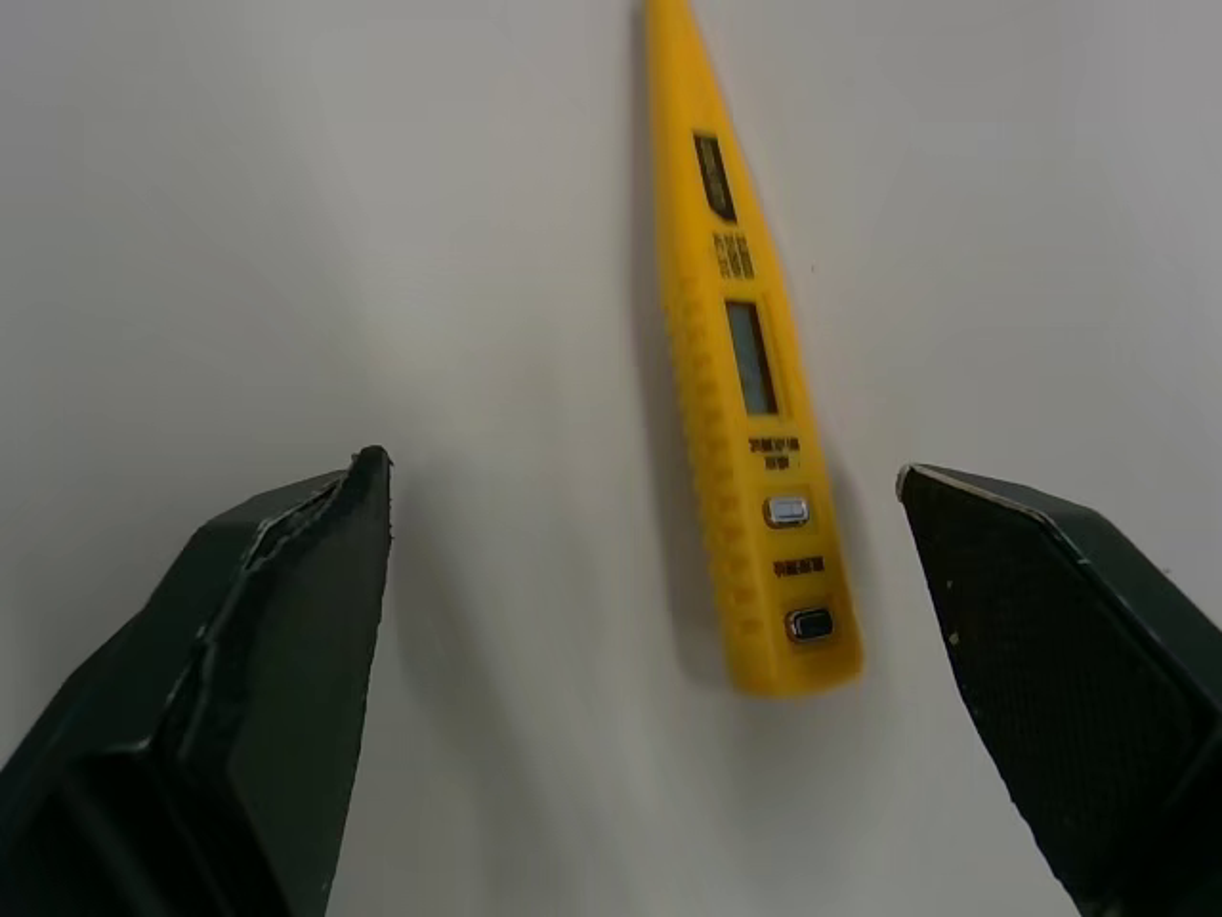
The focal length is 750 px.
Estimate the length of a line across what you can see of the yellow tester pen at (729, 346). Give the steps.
Physical size: about 1.9 cm
Edge pixels: (672, 358), (795, 333)
Size in the image = sqrt((795 - 672)^2 + (358 - 333)^2) = 126 px
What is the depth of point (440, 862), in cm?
9.3
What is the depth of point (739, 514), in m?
0.10
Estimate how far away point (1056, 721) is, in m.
0.07
